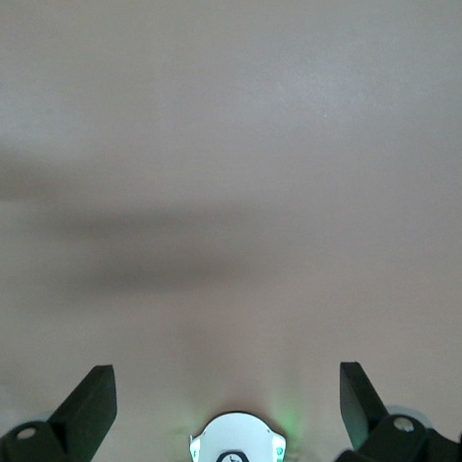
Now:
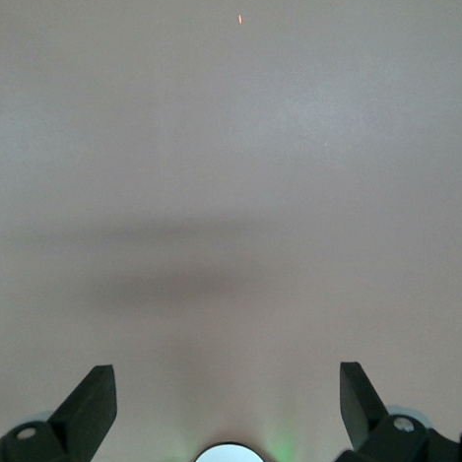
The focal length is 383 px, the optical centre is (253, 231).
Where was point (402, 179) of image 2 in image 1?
[402, 150]
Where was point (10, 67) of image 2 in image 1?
[6, 44]
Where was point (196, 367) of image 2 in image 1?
[202, 341]
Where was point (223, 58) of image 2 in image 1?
[220, 30]
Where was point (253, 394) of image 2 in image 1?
[258, 365]
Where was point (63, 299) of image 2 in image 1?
[69, 277]
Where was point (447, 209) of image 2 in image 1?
[448, 179]
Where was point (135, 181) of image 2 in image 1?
[136, 158]
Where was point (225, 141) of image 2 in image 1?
[224, 115]
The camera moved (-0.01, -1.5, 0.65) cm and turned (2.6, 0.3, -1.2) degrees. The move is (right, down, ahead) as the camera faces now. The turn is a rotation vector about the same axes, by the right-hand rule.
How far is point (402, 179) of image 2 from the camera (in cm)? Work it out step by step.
Match in image 1: (402, 150)
Lens distortion: small
Without the rotation = (402, 150) rotated by (-2.6, -0.3, 1.2) degrees = (400, 171)
Disparity in y = 171 − 179 = -8 px, too small to triangulate
Depth ≈ 61.5 cm
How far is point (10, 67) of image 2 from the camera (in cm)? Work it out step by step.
Match in image 1: (6, 44)
Lens distortion: small
Without the rotation = (6, 44) rotated by (-2.6, -0.3, 1.2) degrees = (12, 59)
Disparity in y = 59 − 67 = -8 px, too small to triangulate
Depth ≈ 59.5 cm
